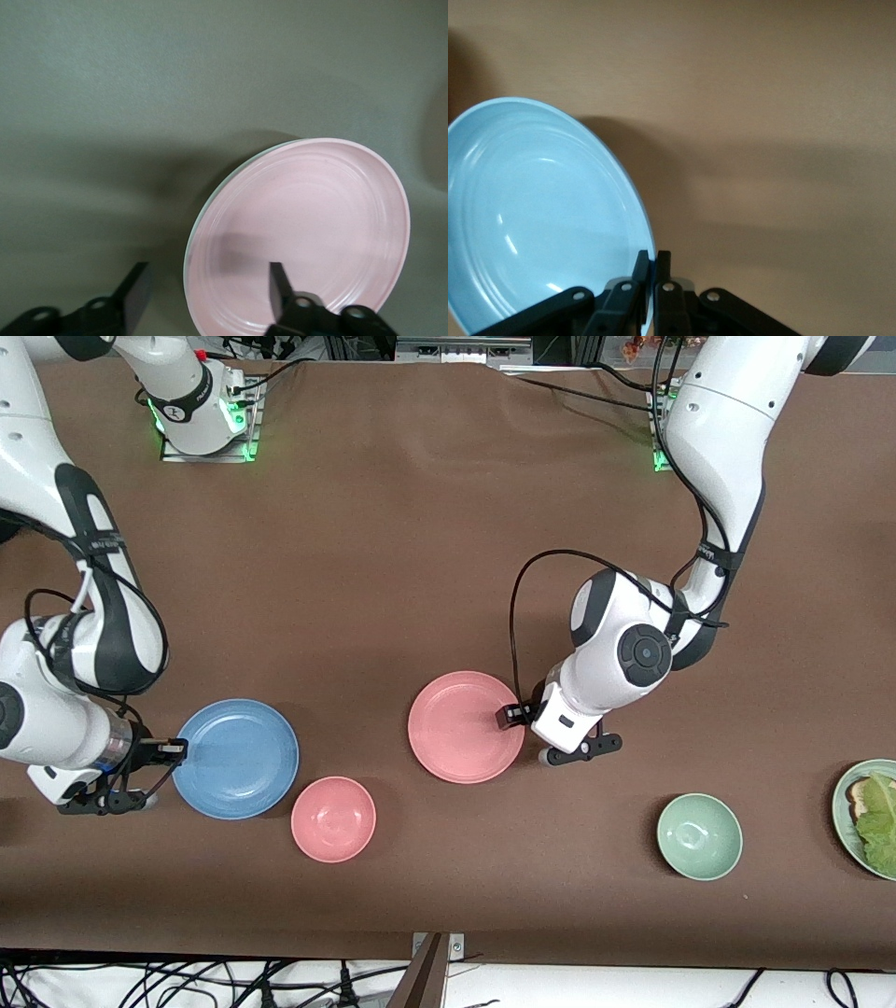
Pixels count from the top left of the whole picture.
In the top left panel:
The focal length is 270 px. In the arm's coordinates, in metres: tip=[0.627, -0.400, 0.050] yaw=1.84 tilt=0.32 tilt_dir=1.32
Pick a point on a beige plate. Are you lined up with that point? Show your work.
Beige plate: pixel (197, 226)
Spot straight below the gripper: (197, 242)
Error right in the picture: about 0.001 m
Error up in the picture: about 0.013 m
Picture right, in the arm's axes = (cos(yaw), sin(yaw)) = (cos(1.84), sin(1.84)) = (-0.266, 0.964)
Picture up, in the arm's axes = (-sin(yaw), cos(yaw)) = (-0.964, -0.266)
Move = error right * picture right + error up * picture up = 0.001 * (-0.266, 0.964) + 0.013 * (-0.964, -0.266) = (-0.013, -0.002) m
Target = tip + move = (0.627, -0.400) + (-0.013, -0.002) = (0.614, -0.402) m
Distance to move = sqrt((-0.013)^2 + (-0.002)^2) = 0.013 m
Lined up (within 0.02 m)? 0.013 < 0.02, so yes
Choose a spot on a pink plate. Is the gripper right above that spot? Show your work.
Pink plate: pixel (315, 225)
Spot straight below the gripper: (197, 242)
Error right in the picture: about 0.106 m
Error up in the picture: about -0.005 m (measured parallel to the ground, though from here the point appears above the landing spot)
Picture right, in the arm's axes = (cos(yaw), sin(yaw)) = (cos(1.84), sin(1.84)) = (-0.266, 0.964)
Picture up, in the arm's axes = (-sin(yaw), cos(yaw)) = (-0.964, -0.266)
Move = error right * picture right + error up * picture up = 0.106 * (-0.266, 0.964) + (-0.005) * (-0.964, -0.266) = (-0.023, 0.104) m
Target = tip + move = (0.627, -0.400) + (-0.023, 0.104) = (0.604, -0.296) m
Distance to move = sqrt((-0.023)^2 + 0.104^2) = 0.107 m
Lined up (within 0.02 m)? 0.107 >= 0.02, so no
